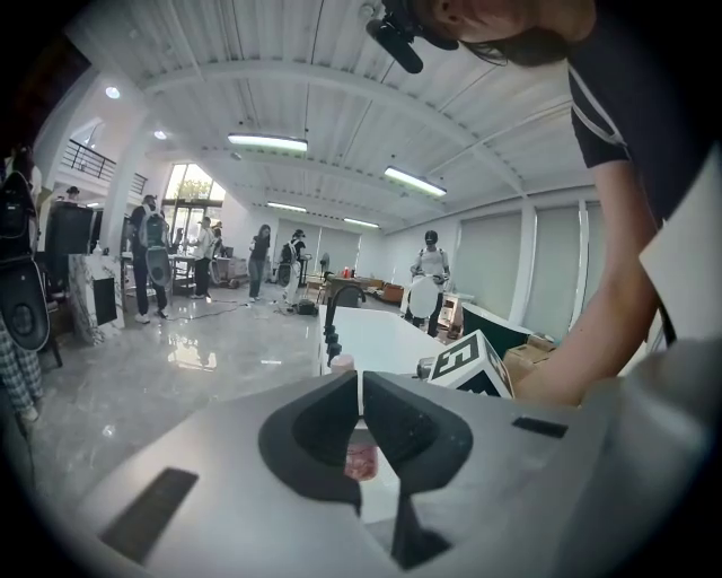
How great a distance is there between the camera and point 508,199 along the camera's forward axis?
2477 mm

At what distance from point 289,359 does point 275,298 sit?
8.983 ft

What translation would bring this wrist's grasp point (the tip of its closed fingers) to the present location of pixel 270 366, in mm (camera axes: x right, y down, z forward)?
(-805, 640, 1249)

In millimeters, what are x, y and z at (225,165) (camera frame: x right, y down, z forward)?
(-3071, -2839, 2796)

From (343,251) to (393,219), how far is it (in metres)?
1.879

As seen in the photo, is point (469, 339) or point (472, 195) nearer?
point (469, 339)

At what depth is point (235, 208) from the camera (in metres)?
4.800

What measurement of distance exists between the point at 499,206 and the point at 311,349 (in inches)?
165.32

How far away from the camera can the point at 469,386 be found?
0.117 metres

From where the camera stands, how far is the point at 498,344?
1.915 metres

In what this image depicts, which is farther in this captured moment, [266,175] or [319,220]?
[319,220]

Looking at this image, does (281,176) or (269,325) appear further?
(281,176)

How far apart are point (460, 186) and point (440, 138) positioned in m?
1.380

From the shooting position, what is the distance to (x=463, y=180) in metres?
2.576

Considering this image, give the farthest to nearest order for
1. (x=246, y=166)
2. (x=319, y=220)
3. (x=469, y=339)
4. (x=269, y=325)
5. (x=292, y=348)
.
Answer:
(x=319, y=220) > (x=246, y=166) > (x=269, y=325) > (x=292, y=348) > (x=469, y=339)

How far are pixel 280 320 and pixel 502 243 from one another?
4.288 meters

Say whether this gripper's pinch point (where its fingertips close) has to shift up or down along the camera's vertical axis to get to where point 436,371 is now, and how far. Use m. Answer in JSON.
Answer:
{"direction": "down", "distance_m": 0.035}

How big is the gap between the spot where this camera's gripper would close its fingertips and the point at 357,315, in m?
1.295

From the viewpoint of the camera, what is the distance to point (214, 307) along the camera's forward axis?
2377 millimetres

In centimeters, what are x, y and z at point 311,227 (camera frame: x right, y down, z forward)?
(-146.2, -190.9, 502.2)

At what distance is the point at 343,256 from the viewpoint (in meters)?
5.317

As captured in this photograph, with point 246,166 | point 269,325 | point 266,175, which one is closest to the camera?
point 269,325

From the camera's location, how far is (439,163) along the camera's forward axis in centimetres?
232.8

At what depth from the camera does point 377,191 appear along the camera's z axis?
3.808m

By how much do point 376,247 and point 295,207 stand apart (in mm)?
2817

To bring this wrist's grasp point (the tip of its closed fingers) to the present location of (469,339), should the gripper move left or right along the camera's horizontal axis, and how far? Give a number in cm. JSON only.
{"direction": "right", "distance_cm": 11.8}

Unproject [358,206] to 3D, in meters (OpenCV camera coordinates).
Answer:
(-0.033, -2.544, 4.927)
